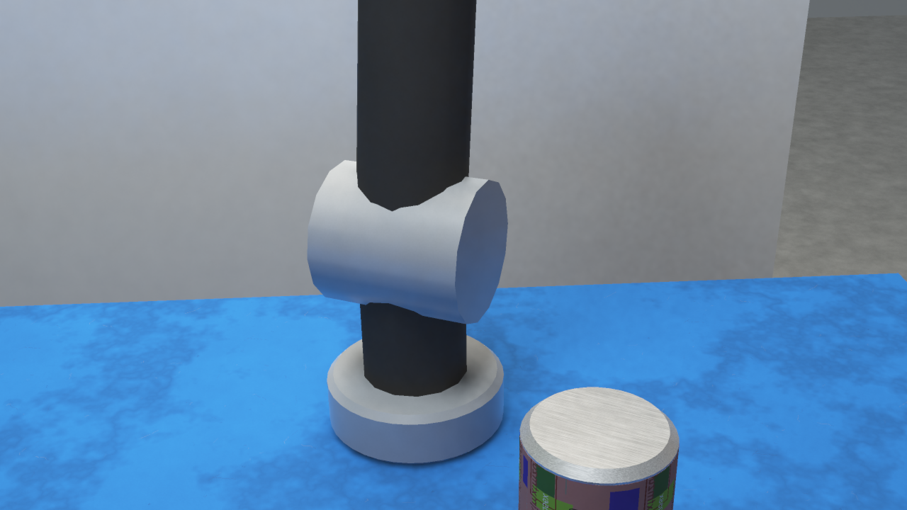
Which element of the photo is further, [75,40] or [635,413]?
[75,40]

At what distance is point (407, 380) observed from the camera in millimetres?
602

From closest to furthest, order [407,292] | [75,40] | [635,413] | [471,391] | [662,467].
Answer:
[662,467]
[635,413]
[407,292]
[471,391]
[75,40]

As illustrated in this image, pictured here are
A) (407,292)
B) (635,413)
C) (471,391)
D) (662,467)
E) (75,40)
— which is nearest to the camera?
(662,467)

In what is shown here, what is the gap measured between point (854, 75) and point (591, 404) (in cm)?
411.7

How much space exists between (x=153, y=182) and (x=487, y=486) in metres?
0.605

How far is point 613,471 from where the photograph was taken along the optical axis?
40.3 cm

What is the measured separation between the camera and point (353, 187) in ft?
1.888

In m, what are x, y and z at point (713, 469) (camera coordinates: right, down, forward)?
(0.151, 0.124, 0.596)

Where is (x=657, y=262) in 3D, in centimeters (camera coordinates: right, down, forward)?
(22.2, 0.8, 112.2)

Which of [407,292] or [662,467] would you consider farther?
[407,292]

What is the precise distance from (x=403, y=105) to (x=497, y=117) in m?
0.508

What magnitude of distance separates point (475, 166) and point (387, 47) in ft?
1.743

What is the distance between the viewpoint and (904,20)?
16.366ft

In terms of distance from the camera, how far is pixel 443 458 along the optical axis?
0.602 meters

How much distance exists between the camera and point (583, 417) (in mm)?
435

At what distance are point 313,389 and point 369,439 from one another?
9.2 centimetres

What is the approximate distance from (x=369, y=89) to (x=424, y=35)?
0.043m

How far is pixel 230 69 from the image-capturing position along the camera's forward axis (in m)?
1.005

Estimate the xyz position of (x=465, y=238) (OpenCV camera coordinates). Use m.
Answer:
(0.007, -0.009, 0.552)

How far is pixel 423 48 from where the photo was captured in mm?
531

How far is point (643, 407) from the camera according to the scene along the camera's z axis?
1.445 ft
